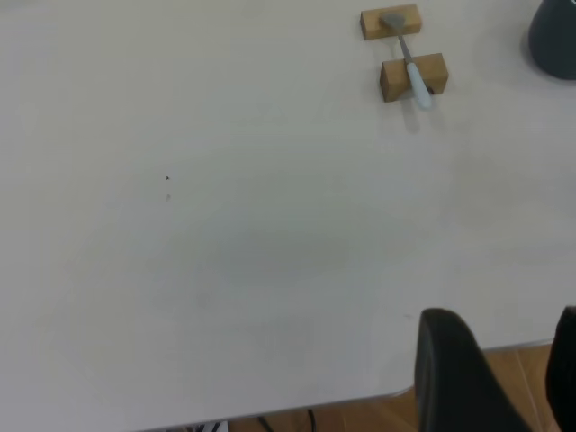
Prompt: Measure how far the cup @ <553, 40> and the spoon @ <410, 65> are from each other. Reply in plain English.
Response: Estimated: 14.2 cm.

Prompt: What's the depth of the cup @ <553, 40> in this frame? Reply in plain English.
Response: I'd say 55.7 cm.

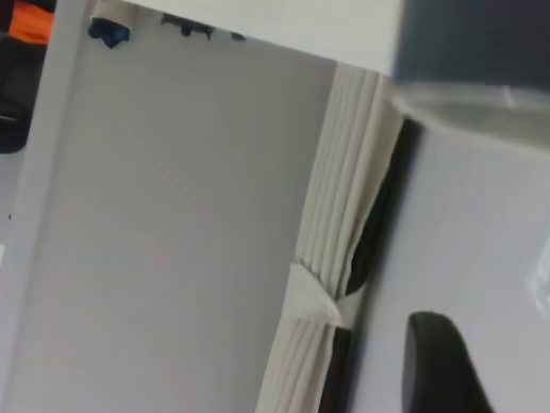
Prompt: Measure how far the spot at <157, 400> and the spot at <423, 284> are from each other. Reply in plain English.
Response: Estimated: 69.4 cm.

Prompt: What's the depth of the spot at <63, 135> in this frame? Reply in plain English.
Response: I'd say 129.7 cm.

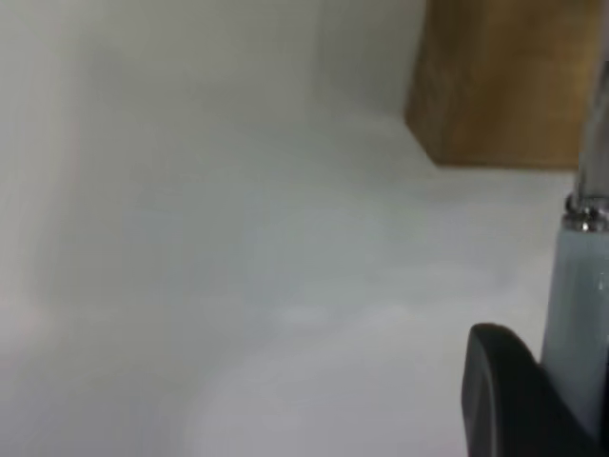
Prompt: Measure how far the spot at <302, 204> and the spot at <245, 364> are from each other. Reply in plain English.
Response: Estimated: 6.3 cm.

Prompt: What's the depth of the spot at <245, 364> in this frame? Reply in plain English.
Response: I'd say 20.1 cm.

